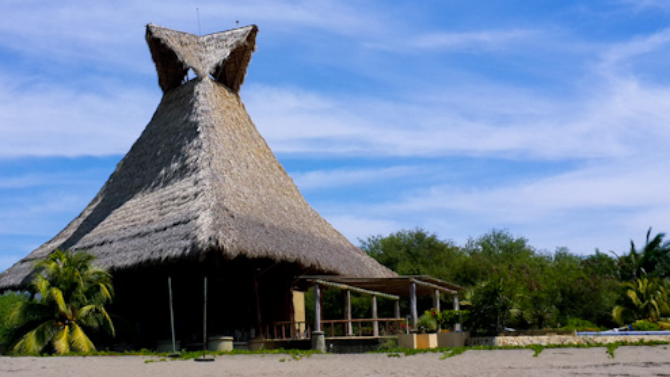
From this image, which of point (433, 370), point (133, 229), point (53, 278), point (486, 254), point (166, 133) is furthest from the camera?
point (486, 254)

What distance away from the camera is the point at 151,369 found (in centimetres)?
1240

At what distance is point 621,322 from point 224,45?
17.5 metres

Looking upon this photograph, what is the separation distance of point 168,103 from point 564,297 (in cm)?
1749

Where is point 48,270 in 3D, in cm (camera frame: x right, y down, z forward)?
(-731, 209, 2117)

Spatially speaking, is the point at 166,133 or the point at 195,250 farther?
the point at 166,133

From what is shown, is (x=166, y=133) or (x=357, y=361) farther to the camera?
(x=166, y=133)

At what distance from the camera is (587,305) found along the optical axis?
3463 cm

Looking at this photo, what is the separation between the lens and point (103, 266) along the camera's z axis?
21716mm

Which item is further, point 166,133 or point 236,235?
point 166,133

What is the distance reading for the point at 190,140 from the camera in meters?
25.8

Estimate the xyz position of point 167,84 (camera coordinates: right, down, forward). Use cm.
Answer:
(-624, -387, 3132)

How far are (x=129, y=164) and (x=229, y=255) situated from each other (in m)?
11.4

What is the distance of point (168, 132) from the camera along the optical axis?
28.1m

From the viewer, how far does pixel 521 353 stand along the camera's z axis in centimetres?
1311

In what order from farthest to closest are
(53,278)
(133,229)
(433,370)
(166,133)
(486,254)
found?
(486,254) > (166,133) > (133,229) > (53,278) > (433,370)

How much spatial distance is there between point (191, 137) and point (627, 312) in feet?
57.1

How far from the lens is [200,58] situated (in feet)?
98.6

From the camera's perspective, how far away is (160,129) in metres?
29.2

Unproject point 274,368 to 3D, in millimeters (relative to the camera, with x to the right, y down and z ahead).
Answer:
(-896, 2658, 12530)

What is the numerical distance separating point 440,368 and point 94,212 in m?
19.5

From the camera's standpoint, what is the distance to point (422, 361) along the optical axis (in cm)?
1291

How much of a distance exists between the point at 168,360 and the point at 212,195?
26.7ft
